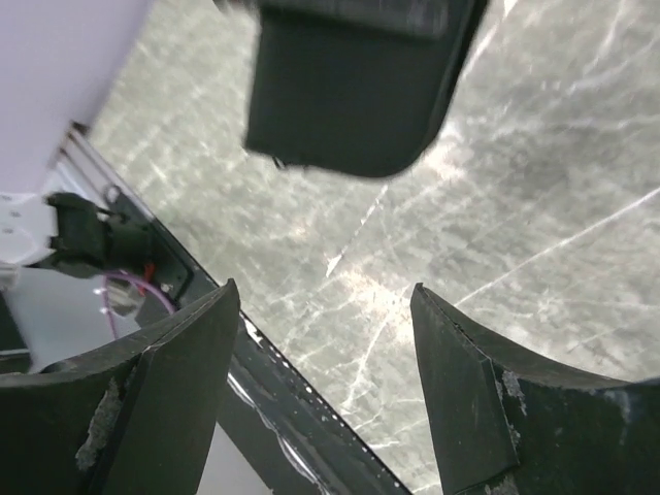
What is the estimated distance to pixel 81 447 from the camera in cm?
6.1

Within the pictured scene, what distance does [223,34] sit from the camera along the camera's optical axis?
0.543 metres

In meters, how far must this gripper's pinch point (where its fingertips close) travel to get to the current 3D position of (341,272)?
0.274

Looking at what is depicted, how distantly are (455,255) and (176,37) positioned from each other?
51.4 centimetres

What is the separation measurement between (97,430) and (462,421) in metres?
0.070

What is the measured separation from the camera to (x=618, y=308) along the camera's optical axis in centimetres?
30.9

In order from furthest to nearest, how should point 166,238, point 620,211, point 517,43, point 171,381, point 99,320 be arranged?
point 99,320 > point 166,238 > point 517,43 > point 620,211 > point 171,381

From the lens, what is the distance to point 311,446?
0.416 metres

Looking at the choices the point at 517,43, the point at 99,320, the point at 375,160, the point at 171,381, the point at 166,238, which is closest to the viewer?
the point at 171,381

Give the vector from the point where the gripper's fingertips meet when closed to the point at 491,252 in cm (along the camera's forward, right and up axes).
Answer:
(20.7, 14.1, 1.2)

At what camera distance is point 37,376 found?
61 mm

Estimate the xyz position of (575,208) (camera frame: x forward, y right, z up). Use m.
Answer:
(0.329, 0.195, 0.030)

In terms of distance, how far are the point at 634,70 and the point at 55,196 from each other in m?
0.565

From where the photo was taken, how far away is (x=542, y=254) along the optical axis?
337mm

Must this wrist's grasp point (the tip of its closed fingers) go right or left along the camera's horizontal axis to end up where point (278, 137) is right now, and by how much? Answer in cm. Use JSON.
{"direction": "left", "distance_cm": 2.2}

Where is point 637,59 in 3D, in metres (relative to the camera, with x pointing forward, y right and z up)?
(0.320, 0.240, 0.148)

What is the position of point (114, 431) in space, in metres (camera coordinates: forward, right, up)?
(0.069, -0.038, -0.032)

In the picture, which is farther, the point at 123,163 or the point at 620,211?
the point at 123,163

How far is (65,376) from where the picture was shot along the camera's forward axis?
0.067 m

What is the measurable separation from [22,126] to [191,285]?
1.349 ft

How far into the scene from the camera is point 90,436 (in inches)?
2.44

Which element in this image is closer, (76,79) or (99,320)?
(99,320)

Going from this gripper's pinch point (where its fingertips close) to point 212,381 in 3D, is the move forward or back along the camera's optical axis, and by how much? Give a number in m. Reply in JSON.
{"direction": "back", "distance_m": 0.030}

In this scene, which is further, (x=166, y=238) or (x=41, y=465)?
(x=166, y=238)

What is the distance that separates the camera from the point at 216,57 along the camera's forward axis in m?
0.545

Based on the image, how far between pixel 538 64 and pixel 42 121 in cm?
72.3

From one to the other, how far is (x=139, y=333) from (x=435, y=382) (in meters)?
0.078
